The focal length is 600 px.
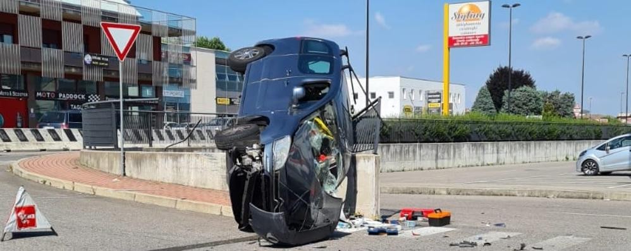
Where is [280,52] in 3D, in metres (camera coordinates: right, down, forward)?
(-0.52, -1.08, 8.92)

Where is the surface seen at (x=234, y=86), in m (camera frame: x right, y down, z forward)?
(-9.54, -4.56, 70.81)

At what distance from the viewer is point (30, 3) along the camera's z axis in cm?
3931

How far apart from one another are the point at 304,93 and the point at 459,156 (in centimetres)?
2101

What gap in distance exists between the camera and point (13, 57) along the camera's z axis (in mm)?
38438

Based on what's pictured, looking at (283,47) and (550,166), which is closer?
(283,47)

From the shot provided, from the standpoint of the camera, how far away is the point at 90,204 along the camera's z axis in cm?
1093

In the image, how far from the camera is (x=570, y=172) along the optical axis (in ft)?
85.6

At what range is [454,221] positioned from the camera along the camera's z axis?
10273mm

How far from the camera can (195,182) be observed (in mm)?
13172

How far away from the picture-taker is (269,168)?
7.42 m

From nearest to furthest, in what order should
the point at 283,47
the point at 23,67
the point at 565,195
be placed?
the point at 283,47, the point at 565,195, the point at 23,67

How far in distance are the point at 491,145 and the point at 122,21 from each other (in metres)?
27.7

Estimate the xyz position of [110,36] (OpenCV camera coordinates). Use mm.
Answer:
(-4553, -1984, 13320)

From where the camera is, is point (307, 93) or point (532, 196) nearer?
point (307, 93)

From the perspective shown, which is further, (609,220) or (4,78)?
(4,78)

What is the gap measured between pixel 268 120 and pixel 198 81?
184 feet

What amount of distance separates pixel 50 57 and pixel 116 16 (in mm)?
5665

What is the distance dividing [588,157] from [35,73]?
115 feet

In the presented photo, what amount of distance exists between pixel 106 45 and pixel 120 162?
1267 inches

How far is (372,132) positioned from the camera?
35.5 ft

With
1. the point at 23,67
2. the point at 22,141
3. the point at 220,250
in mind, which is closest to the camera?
the point at 220,250

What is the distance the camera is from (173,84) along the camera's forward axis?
1951 inches
